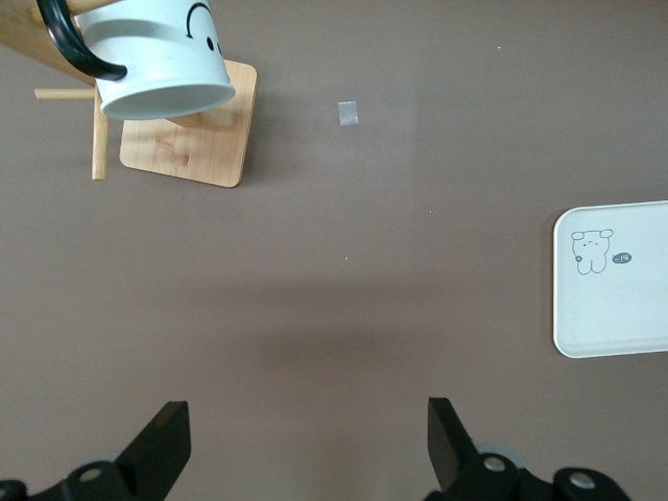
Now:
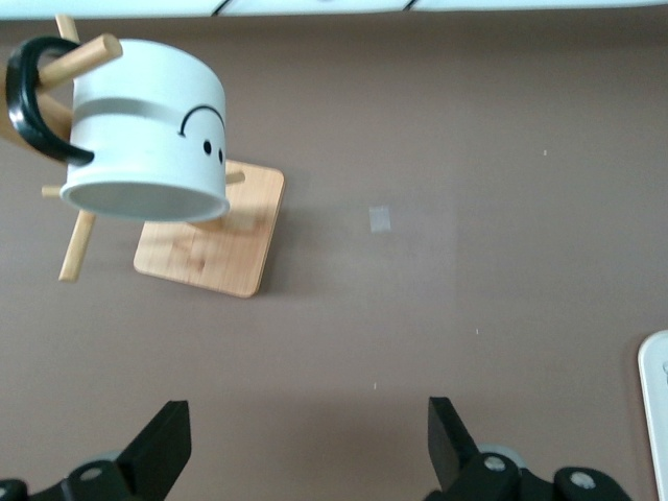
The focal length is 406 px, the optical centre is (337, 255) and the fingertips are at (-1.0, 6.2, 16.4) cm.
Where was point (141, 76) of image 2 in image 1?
out of view
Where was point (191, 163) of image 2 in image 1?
[204, 61]
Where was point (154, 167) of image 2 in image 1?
[177, 71]
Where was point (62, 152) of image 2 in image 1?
[100, 71]
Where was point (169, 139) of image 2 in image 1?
[182, 43]
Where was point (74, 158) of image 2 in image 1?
[110, 74]
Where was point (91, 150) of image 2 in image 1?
[123, 65]
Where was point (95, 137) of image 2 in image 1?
[122, 51]
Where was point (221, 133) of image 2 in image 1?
[214, 28]
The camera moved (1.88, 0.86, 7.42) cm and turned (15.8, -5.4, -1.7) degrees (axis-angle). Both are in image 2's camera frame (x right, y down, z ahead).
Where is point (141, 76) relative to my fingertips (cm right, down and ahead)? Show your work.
Same point in image 1: out of view, so can't triangulate
Depth: about 21.7 cm
Right of the camera: about -10.6 cm
Down from the camera: about -9.7 cm
From the fingertips = (right, down, depth) - fingertips = (-10.6, -9.7, 21.7) - (-1.0, 6.2, 16.4) = (-9.6, -15.9, 5.3) cm
Would closing now pinch that exact spot? no
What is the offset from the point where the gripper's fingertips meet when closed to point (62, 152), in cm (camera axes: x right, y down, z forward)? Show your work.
Same point in image 1: (100, 71)
Lens distortion: small
Without the rotation = (100, 71) rotated by (-15.8, 5.4, 1.7) degrees = (168, 194)
Parallax in x = 168 - 62 = 106 px
Pixels from centre = 168 - 337 = -169 px
Depth = (focal length * move right - pixels from centre * move ahead) / parallax = (406 * 1.88 - (-169) * 7.42) / 106 = (763.28 - (-1253.98)) / 106 = 2017.26 / 106 = 19.0 cm
Right of the camera = (x - centre x) * depth / focal length = (62 - 337) * 19.0 / 406 = -12.9 cm
Down from the camera = (y - centre y) * depth / focal length = (152 - 255) * 19.0 / 406 = -4.8 cm
From the fingertips = (right, down, depth) - fingertips = (-12.9, -4.8, 19.0) - (-1.0, 6.2, 16.4) = (-11.9, -11.0, 2.6) cm
Would closing now pinch that exact spot? no
